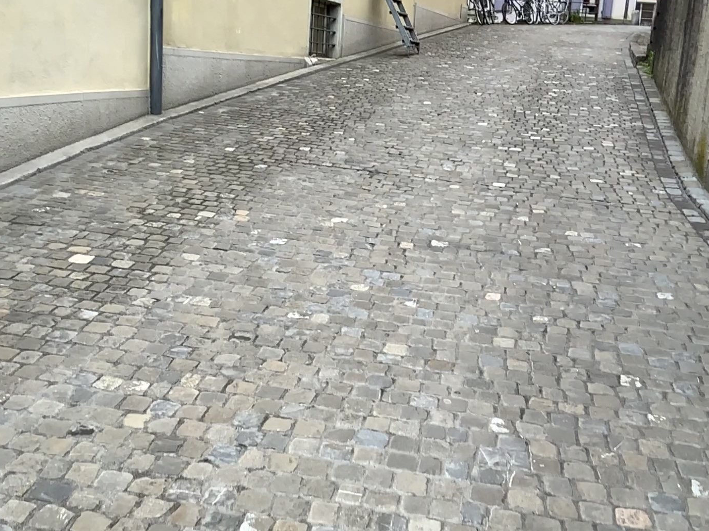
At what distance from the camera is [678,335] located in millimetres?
3726

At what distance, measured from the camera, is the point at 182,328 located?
3449mm

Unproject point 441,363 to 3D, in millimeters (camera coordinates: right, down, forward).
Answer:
(351, 390, 3315)

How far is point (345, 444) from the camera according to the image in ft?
8.92

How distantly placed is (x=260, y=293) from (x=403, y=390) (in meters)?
1.05

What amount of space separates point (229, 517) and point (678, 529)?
1.29 meters

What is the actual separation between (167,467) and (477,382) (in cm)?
124

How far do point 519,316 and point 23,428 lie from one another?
85.5 inches

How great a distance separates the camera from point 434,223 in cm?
499

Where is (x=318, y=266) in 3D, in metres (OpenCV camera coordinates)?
(-0.19, 0.00, 4.23)

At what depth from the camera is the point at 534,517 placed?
2.43 meters

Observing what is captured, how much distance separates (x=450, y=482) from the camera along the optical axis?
8.41ft

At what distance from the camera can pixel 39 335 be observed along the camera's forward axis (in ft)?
10.8

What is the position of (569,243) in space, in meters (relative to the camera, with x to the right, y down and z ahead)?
(1.26, -0.13, 4.82)

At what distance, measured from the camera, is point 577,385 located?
3211mm

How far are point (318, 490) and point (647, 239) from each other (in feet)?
10.7

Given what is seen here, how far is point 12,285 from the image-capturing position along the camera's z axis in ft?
12.2
